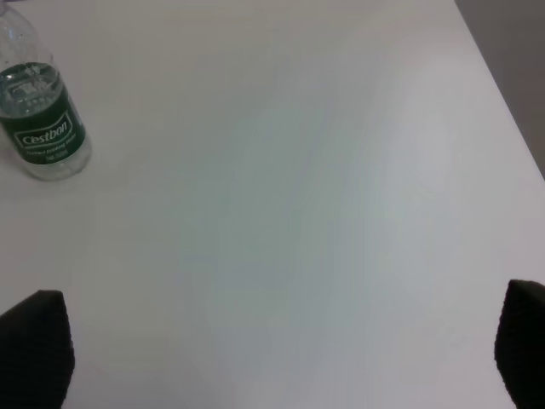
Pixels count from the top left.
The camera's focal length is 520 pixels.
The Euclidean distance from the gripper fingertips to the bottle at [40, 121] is 223 mm.
